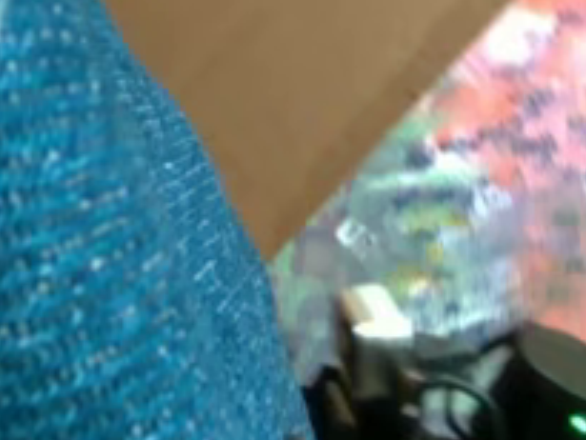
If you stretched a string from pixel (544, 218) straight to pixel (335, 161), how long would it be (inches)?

approx 9.6in

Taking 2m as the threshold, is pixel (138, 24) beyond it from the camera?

no

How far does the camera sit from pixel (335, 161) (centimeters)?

Close to 104.8cm.

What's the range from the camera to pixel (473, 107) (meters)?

I'd say 1.040m.

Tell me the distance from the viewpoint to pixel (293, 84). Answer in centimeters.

I'd say 100.9cm.

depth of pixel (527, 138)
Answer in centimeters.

Roughly 105.8cm from the viewpoint.

